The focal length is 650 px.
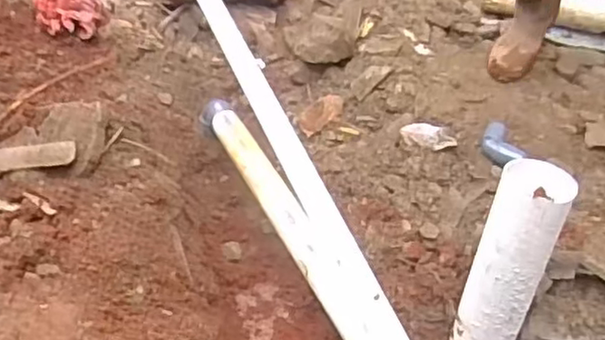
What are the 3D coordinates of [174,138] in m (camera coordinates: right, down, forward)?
(-0.266, -0.066, 1.371)

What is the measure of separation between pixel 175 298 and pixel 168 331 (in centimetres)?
8.5

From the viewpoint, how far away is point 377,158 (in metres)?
1.231

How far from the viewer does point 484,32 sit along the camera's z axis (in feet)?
5.150

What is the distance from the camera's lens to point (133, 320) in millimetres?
892

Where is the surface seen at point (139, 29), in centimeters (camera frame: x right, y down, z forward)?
(-39.8, -34.3, 161.4)

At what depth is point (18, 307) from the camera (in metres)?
0.874

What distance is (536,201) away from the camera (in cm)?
75.1

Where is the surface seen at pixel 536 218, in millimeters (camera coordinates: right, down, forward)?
(278, 57, 760)

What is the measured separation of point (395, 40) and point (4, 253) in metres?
0.952

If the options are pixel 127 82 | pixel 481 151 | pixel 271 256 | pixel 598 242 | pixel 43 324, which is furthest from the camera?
pixel 127 82

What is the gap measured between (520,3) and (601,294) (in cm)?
66.9

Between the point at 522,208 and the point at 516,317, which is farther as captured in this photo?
the point at 516,317

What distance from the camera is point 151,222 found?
1.039m

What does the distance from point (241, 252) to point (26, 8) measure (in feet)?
2.572

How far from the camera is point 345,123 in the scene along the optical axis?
1.375 metres

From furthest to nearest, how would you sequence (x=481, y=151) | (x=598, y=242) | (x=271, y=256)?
(x=271, y=256) > (x=481, y=151) > (x=598, y=242)

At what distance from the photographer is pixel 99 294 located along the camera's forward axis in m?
0.903

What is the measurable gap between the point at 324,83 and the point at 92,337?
2.690ft

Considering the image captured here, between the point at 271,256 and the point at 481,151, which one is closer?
the point at 481,151

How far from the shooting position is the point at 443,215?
110.7 cm

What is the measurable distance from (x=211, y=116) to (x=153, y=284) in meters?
0.509

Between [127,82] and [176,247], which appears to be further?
[127,82]
